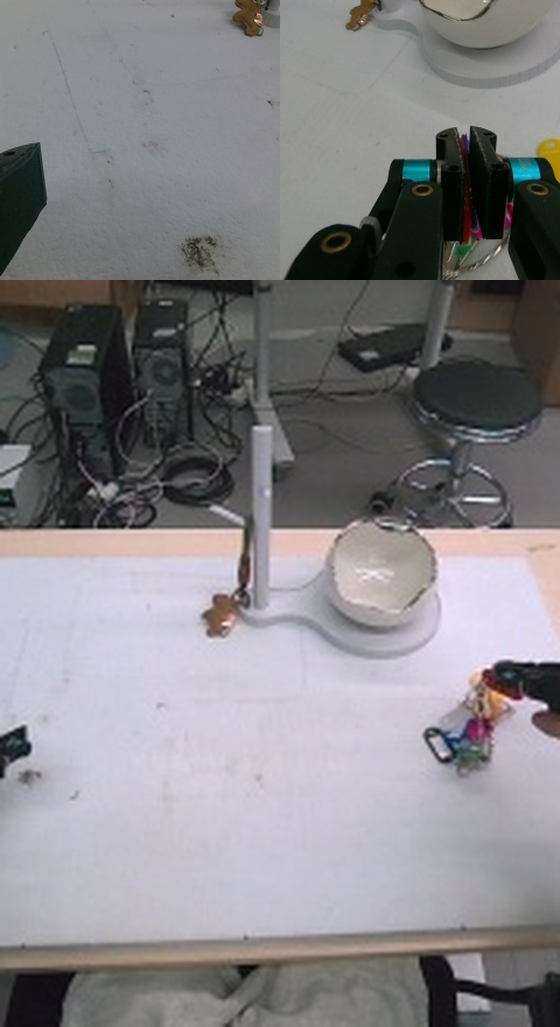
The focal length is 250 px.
The spot at pixel (364, 58) appears at a camera distance of 333mm.
The spot at pixel (519, 56) lies at roughly 248mm from the camera.
Comparing the spot at pixel (537, 180) with the spot at pixel (398, 90), the nearer to the camera is the spot at pixel (537, 180).
The spot at pixel (498, 47) is at a depth of 261mm.
Comparing the spot at pixel (537, 210) with the spot at pixel (458, 14), the nearer to the camera is the spot at pixel (537, 210).
From the spot at pixel (537, 210) to the spot at pixel (364, 58) it is 316mm.
